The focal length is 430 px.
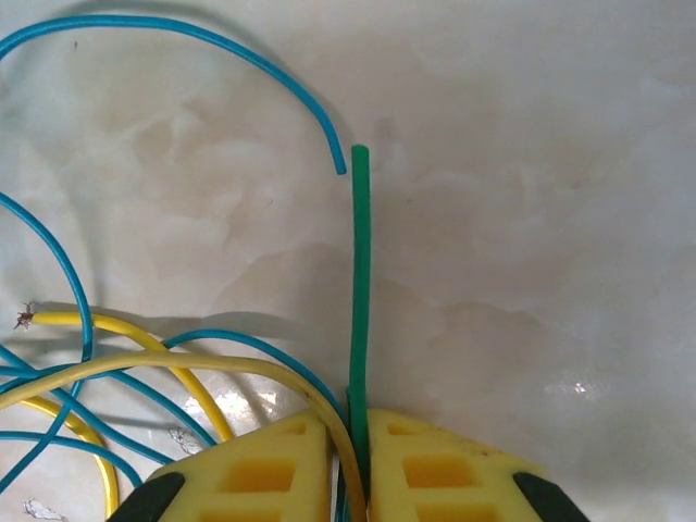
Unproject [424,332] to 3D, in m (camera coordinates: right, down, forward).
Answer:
(0.015, 0.013, 0.085)

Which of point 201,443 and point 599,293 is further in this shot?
point 201,443

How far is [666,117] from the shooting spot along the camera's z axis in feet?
0.23

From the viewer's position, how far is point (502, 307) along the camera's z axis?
0.08 meters

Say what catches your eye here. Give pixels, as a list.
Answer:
- yellow wire [163,364]
- green wire [360,284]

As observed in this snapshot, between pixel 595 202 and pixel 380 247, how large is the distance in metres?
0.04

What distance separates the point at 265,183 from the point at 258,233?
10 mm

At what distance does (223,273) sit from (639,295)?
0.08m

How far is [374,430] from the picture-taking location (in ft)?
0.26

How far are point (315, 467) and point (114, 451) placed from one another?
0.216 feet

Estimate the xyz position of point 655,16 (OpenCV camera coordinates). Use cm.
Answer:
(4.9, -4.0, 6.8)

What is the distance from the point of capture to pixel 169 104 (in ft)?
0.27

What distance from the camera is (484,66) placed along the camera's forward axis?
0.07m

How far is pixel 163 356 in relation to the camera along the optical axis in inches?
3.48

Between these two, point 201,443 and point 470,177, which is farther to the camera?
point 201,443

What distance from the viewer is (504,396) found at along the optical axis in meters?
0.09

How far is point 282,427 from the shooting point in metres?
0.08
